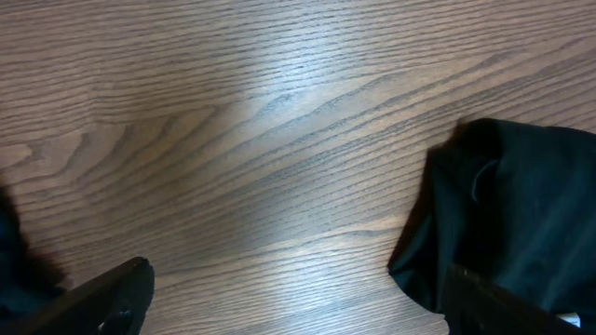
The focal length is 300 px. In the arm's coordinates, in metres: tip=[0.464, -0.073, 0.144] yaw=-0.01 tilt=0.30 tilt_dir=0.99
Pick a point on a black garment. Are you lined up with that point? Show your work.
Black garment: pixel (506, 224)
Spot straight below the gripper: (267, 172)
Error right in the image ≈ 0.176 m
Error up in the image ≈ -0.034 m
Image right, in the arm's axes = (cos(yaw), sin(yaw)) = (cos(-0.01), sin(-0.01)) = (1.000, -0.010)
Image up, in the arm's axes = (-sin(yaw), cos(yaw)) = (0.010, 1.000)
Move = error right · image right + error up · image up = 0.176 · (1.000, -0.010) + (-0.034) · (0.010, 1.000) = (0.176, -0.036) m
New position = tip + move = (0.464, -0.073) + (0.176, -0.036) = (0.640, -0.109) m
Length of the move = √(0.176² + (-0.036)²) = 0.180 m
Lined up (within 0.02 m)? 0.180 ≥ 0.02, so no
